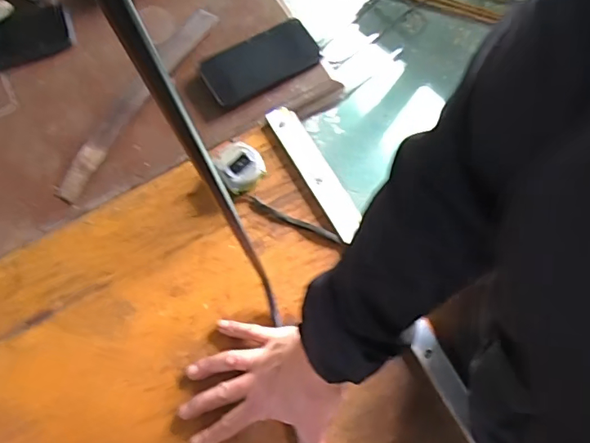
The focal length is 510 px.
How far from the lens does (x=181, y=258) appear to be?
0.635m

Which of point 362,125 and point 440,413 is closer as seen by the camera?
point 440,413

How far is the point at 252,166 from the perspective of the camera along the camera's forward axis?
63.9 cm

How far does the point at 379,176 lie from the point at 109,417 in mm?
1061

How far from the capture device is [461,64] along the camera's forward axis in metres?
1.532

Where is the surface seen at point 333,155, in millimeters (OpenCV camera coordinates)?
(117, -198, 1543)

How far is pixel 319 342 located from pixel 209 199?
0.280m

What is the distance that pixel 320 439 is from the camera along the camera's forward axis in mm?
525

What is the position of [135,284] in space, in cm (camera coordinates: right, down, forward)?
(-19.6, 7.7, 62.6)

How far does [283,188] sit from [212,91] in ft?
0.557

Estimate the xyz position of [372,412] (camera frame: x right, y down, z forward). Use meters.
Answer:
(0.088, 0.217, 0.582)

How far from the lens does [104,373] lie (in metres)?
0.595

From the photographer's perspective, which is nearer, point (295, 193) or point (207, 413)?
point (207, 413)

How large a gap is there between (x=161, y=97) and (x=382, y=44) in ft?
5.072

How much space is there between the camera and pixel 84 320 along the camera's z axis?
2.018 ft

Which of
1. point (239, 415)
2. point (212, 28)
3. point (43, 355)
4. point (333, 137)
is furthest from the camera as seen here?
point (333, 137)

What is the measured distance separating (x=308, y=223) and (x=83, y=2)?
18.81 inches

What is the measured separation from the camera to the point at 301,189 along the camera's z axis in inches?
26.03

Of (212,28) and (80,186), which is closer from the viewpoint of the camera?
(80,186)

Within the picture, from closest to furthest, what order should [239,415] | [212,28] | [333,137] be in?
[239,415], [212,28], [333,137]

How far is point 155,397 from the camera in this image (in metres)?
0.583

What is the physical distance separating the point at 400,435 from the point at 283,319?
18.3 centimetres

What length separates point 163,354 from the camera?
60.0 centimetres
